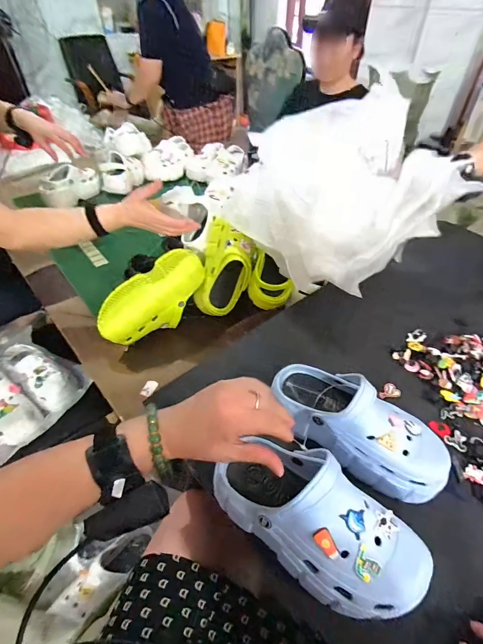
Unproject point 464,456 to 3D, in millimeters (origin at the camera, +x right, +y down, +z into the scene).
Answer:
(323, 196, 434)

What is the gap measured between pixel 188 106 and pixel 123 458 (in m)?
1.855

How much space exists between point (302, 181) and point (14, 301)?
1.156 m

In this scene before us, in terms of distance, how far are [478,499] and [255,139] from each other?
2.253 ft

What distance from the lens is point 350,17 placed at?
107.3 cm

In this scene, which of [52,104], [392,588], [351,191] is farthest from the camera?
[52,104]

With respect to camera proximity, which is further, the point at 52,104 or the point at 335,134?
the point at 52,104

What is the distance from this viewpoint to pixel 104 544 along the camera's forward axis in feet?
2.041

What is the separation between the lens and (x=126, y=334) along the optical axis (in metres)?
0.697

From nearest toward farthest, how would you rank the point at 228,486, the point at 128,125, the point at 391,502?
1. the point at 228,486
2. the point at 391,502
3. the point at 128,125

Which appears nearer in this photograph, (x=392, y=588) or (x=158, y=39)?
(x=392, y=588)

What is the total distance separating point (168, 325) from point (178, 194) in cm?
37.0

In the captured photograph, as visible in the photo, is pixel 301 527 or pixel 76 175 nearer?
pixel 301 527

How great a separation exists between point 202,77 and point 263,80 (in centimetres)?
53.9

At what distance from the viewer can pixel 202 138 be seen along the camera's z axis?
1.744 meters

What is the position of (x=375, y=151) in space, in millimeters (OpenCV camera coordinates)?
(256, -320, 623)

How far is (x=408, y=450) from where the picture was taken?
37.0 centimetres

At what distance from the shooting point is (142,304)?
2.288 ft

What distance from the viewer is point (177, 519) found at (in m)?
0.543

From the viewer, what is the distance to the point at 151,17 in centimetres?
154.4

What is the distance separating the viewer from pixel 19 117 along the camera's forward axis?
0.945m

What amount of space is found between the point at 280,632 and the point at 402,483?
31.5cm

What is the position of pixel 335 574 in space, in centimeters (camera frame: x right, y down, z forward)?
(9.4, 25.2, 29.3)
